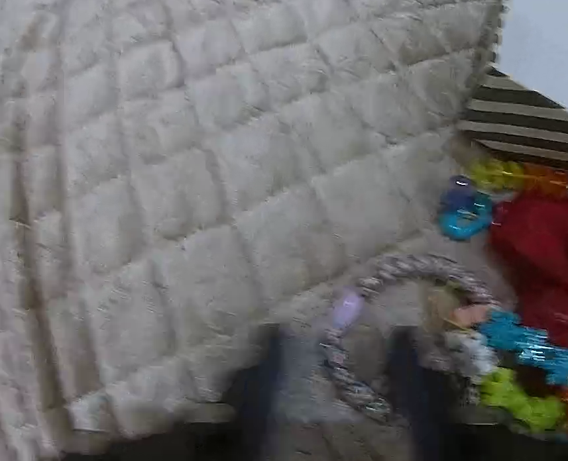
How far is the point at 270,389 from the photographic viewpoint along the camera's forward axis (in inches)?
3.76

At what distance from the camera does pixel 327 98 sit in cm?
16.2

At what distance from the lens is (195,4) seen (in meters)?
0.190

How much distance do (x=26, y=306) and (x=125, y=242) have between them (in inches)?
1.82

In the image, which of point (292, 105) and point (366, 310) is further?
point (292, 105)

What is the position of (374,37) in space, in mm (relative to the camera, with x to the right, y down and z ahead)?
(41, -93, 178)

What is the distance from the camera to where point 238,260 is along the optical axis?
0.438ft

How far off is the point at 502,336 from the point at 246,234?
0.290 ft

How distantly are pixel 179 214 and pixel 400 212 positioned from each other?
0.078m

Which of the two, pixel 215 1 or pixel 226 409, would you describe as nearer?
pixel 226 409

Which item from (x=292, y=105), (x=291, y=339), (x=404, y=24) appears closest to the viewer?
(x=291, y=339)

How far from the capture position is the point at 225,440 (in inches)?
3.06

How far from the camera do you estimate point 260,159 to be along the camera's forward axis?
15.0 centimetres

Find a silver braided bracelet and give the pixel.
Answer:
(390, 273)

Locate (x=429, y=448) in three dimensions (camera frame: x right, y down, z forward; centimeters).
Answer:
(3.0, 4.8, 7.6)

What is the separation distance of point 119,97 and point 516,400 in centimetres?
19.1

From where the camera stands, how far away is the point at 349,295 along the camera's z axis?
127 mm

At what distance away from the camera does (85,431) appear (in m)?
0.111

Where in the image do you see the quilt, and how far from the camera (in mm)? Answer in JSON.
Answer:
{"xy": [145, 127], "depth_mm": 158}
